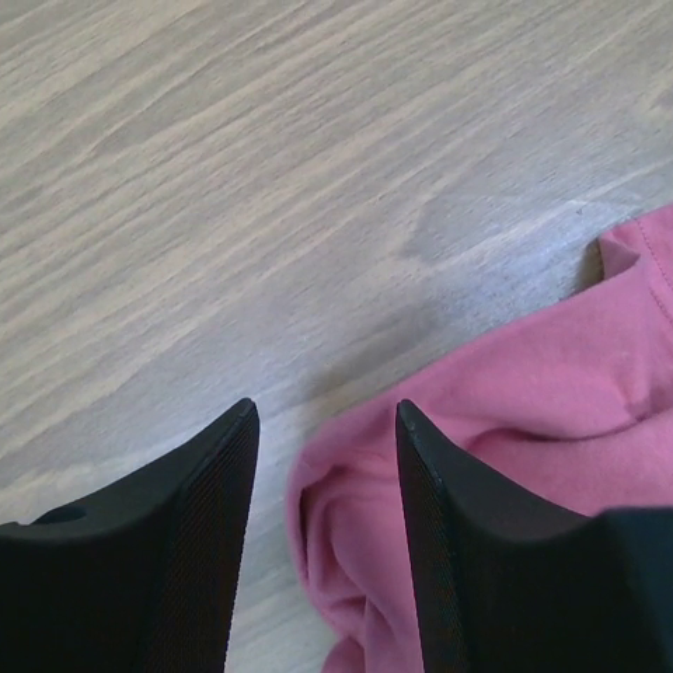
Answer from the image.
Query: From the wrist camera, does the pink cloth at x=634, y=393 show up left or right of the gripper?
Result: right
